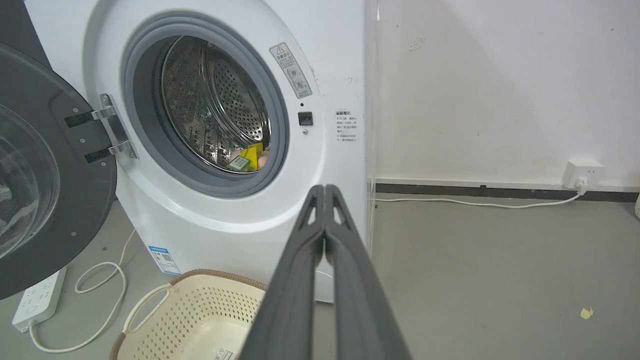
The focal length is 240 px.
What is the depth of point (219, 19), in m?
0.35
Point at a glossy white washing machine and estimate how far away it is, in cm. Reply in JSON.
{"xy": [218, 81], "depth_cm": 67.1}
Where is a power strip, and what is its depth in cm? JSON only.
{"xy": [47, 291], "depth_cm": 71.5}
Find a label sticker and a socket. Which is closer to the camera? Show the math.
Label sticker: pixel (283, 55), depth ≈ 35.5 cm
Socket: pixel (587, 169), depth ≈ 75.9 cm
Depths: 35.5 < 75.9
Answer: label sticker
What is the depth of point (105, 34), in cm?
41.2
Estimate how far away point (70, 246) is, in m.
0.48
